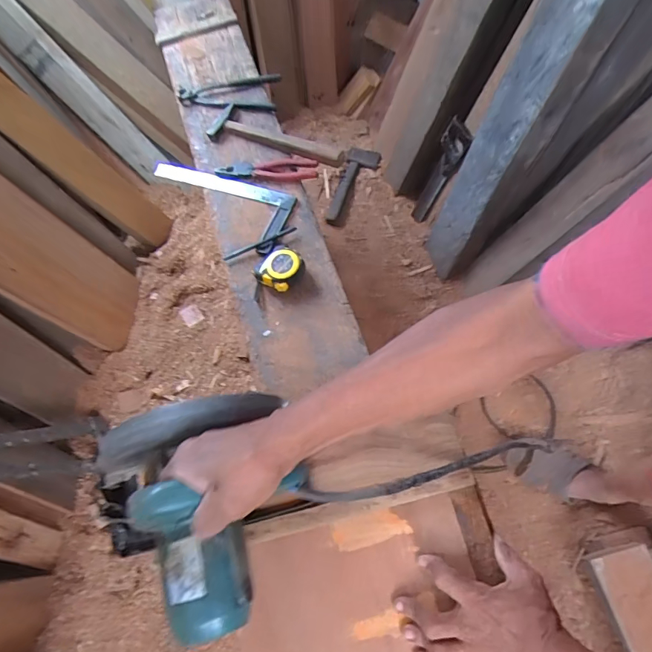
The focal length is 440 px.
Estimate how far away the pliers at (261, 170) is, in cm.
83.7
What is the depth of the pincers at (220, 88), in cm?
92.1
